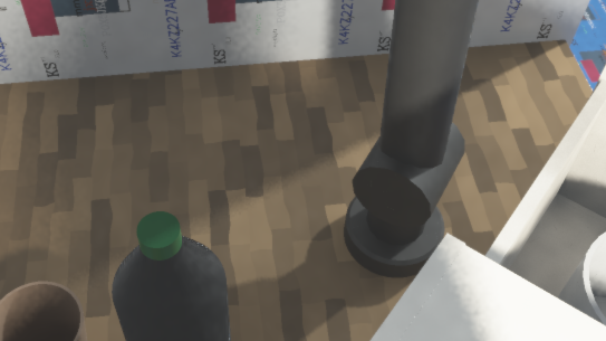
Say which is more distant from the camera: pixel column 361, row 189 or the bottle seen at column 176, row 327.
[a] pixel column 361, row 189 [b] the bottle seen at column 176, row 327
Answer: a
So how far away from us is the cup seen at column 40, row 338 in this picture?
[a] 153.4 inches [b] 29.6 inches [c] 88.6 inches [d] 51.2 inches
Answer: b
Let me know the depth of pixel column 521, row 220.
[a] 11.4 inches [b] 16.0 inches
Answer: b
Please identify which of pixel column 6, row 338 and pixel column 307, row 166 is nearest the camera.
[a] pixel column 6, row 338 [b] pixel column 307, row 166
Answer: a
